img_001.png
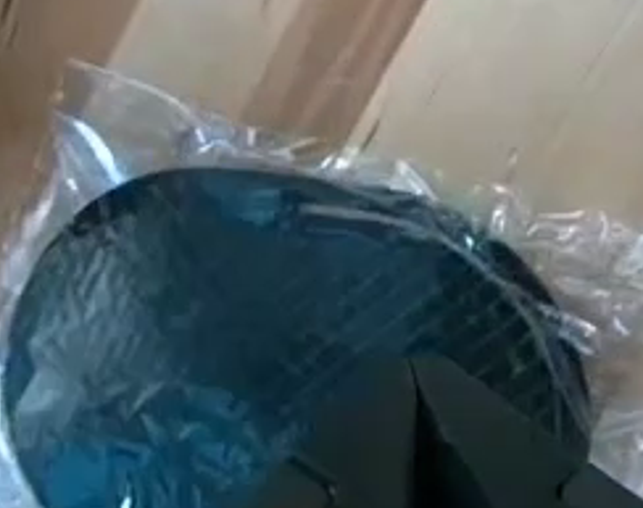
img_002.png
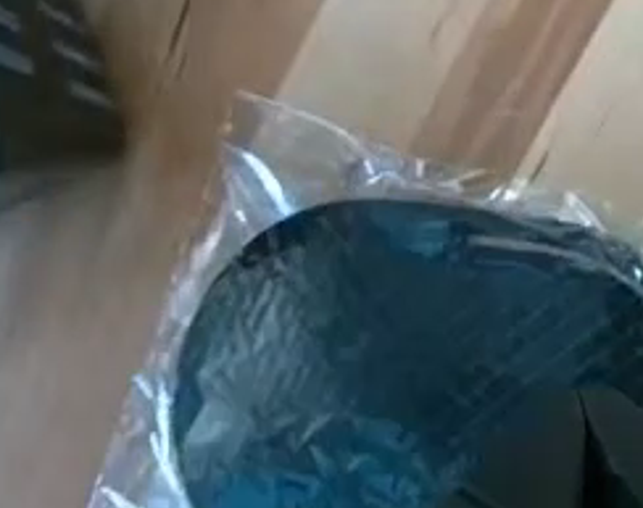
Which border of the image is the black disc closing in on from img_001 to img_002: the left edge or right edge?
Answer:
Right edge
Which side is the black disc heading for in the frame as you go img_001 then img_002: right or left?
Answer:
Right
